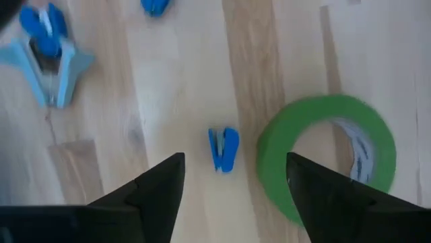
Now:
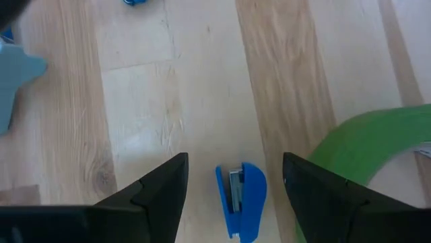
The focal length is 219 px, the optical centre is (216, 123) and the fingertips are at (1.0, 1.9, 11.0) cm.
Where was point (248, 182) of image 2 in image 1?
[227, 138]
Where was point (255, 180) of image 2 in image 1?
[232, 137]
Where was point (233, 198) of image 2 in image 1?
[218, 147]
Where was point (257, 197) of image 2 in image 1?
[233, 147]
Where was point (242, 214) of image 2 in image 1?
[223, 157]
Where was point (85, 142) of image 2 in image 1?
[123, 111]
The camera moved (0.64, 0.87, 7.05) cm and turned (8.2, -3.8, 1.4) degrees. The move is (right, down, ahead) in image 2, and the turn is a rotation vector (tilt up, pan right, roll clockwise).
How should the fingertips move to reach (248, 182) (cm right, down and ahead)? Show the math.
Same point in image 1: (227, 138)
Lens distortion: small
Corrected for the turn = (227, 138) rotated by (-8.2, 3.8, -1.4) degrees = (243, 170)
Shift in y = 170 − 182 = -12 px
Pixels from centre = 170 − 123 = 47 px
Depth = (focal length × move down − pixels from centre × move ahead) / shift = (219 × 0.87 − 47 × 7.05) / (-12) = (190.53 − 331.35) / (-12) = -140.82 / (-12) = 11.7 cm
Right of the camera = (x − centre x) × depth / focal length = (248 − 216) × 11.7 / 219 = 1.7 cm
Down from the camera = (y − centre y) × depth / focal length = (182 − 123) × 11.7 / 219 = 3.2 cm
From the fingertips = (right, down, depth) − fingertips = (1.7, 3.2, 11.7) − (1.0, 1.9, 11.0) = (0.7, 1.3, 0.7) cm
If I closed now, would that point be between the fingertips? maybe
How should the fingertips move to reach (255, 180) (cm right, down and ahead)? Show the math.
Same point in image 1: (232, 137)
Lens distortion: small, but the parallax is too slight for a reliable depth
Estimated depth ≈ 11.0 cm
Right of the camera = (x − centre x) × depth / focal length = (255 − 216) × 11.0 / 219 = 2.0 cm
Down from the camera = (y − centre y) × depth / focal length = (180 − 123) × 11.0 / 219 = 2.9 cm
From the fingertips = (right, down, depth) − fingertips = (2.0, 2.9, 11.0) − (1.0, 1.9, 11.0) = (1.0, 1.0, 0.0) cm
If I closed now, would that point be between the fingertips? yes
